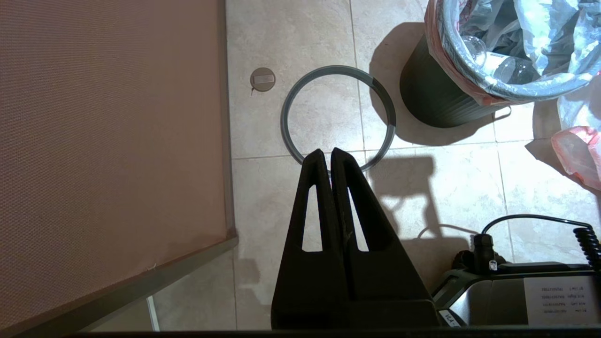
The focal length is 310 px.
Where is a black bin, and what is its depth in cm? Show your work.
Position in the image: (437, 103)
Endpoints: (405, 64), (471, 121)
Apparent size = √((471 - 405)² + (121 - 64)²) = 87 px
Actual size ≈ 18.3 cm
Depth = focal length · actual size / apparent size = 310 · 18.3 / 87 = 65.2 cm
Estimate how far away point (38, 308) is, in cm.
20.2
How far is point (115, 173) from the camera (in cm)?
28.3
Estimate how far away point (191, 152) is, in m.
0.461
